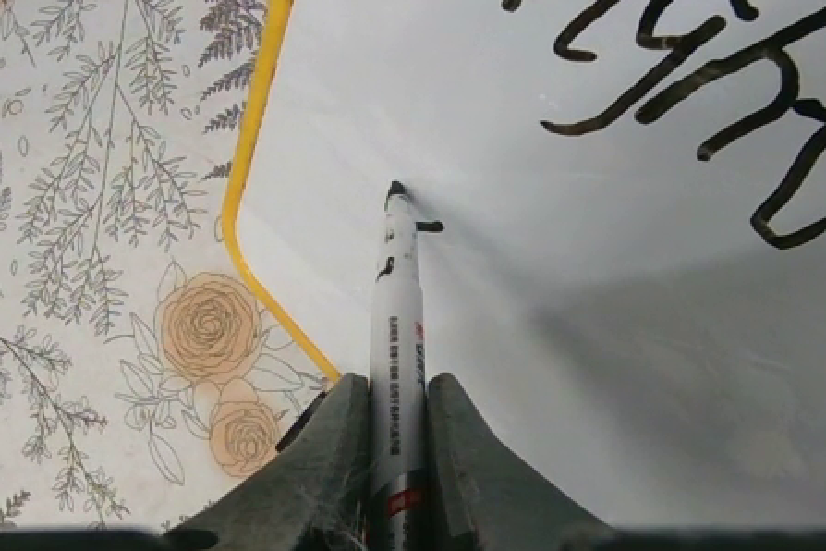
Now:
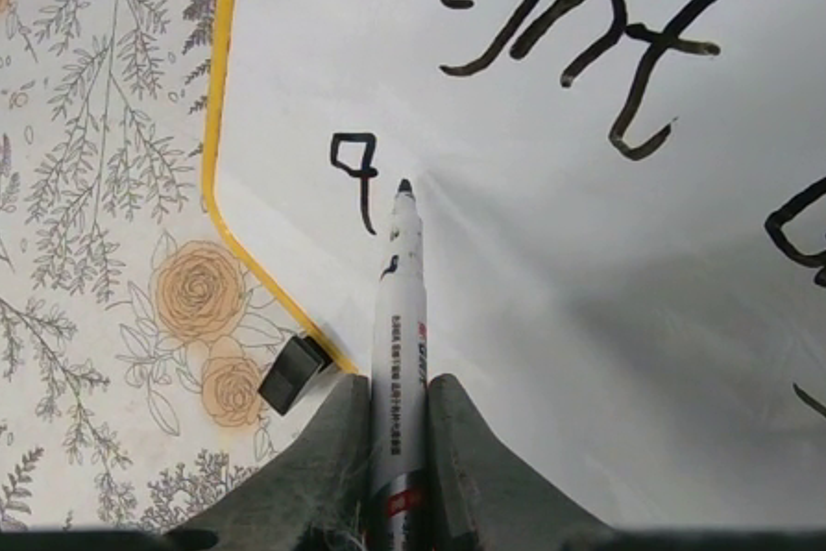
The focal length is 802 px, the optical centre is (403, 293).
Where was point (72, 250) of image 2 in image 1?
[69, 276]
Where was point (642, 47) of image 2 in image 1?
[812, 125]
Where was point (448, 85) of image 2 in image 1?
[548, 143]
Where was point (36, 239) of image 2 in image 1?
[28, 261]
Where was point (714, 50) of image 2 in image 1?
out of view
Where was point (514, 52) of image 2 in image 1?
[641, 116]
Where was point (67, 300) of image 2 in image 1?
[61, 330]
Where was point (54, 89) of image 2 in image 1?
[53, 98]
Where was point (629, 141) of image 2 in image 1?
[776, 227]
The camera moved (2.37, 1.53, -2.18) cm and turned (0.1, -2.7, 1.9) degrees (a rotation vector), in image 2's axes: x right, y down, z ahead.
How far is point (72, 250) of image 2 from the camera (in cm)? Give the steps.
In image 1: (69, 276)
Lens distortion: small
Corrected for the turn = (69, 276) rotated by (-0.1, 2.7, -1.9) degrees = (112, 288)
Parallax in x = 112 − 72 = 40 px
Pixels from centre = 112 − 403 = -291 px
Depth = (focal length × move right − pixels from centre × move ahead) / parallax = (802 × 2.37 − (-291) × (-2.18)) / 40 = (1900.74 − 634.38) / 40 = 1266.36 / 40 = 31.7 cm
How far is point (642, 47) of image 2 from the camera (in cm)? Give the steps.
In image 1: (812, 125)
Lens distortion: small
Corrected for the turn = (812, 125) rotated by (-0.1, 2.7, -1.9) degrees = (855, 108)
Parallax in x = 855 − 642 = 213 px
Pixels from centre = 855 − 403 = 452 px
Depth = (focal length × move right − pixels from centre × move ahead) / parallax = (802 × 2.37 − 452 × (-2.18)) / 213 = (1900.74 − (-985.36)) / 213 = 2886.1 / 213 = 13.5 cm
